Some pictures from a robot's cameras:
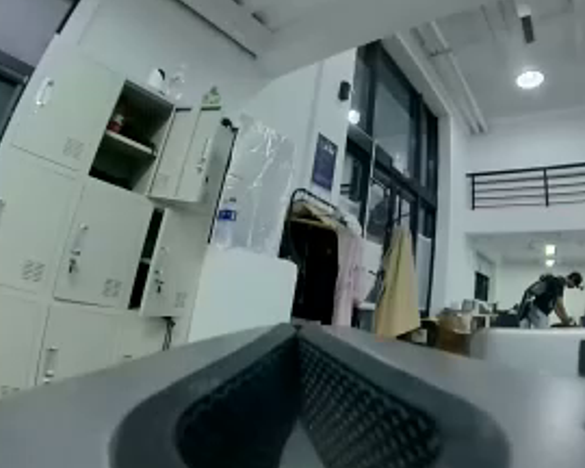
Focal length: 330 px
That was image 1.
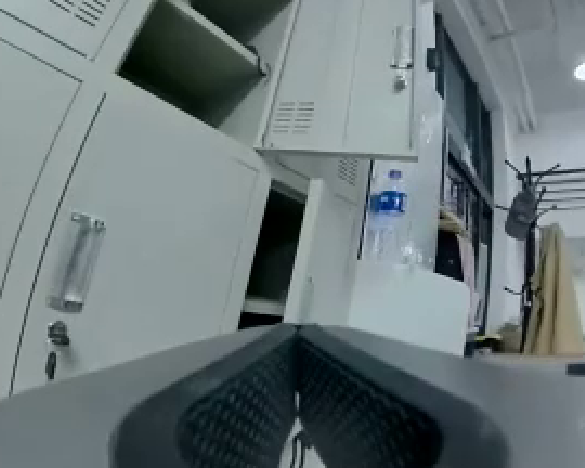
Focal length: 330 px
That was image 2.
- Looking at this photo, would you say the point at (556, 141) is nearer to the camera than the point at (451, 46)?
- No
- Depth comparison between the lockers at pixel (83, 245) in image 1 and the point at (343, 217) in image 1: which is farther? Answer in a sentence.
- The point at (343, 217) in image 1 is more distant.
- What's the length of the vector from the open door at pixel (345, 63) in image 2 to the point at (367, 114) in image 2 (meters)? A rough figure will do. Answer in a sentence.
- My estimate is 0.1 meters.
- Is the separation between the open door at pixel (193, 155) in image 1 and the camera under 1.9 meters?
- Yes
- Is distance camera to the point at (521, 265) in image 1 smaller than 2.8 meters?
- No
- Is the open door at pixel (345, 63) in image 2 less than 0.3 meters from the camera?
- No
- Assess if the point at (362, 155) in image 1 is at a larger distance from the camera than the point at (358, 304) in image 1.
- Yes
